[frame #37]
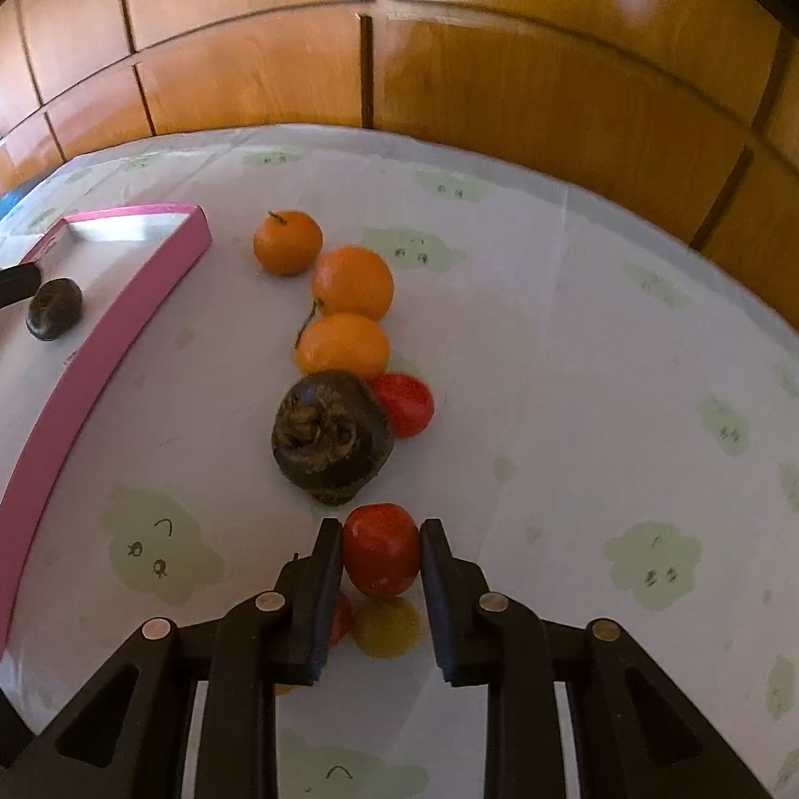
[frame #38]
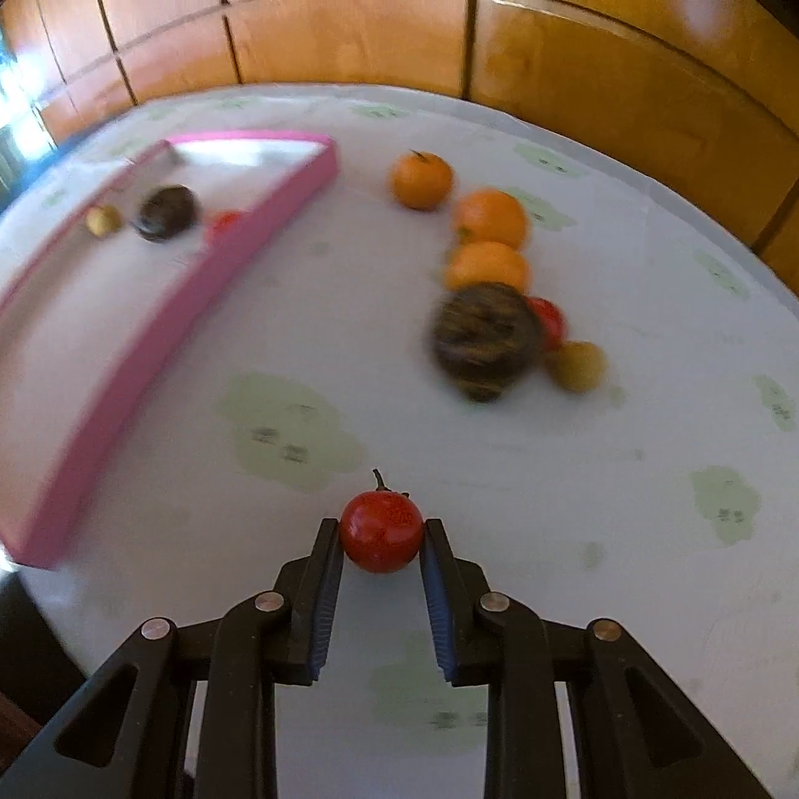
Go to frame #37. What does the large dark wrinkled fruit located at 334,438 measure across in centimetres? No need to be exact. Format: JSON {"answer_cm": 5}
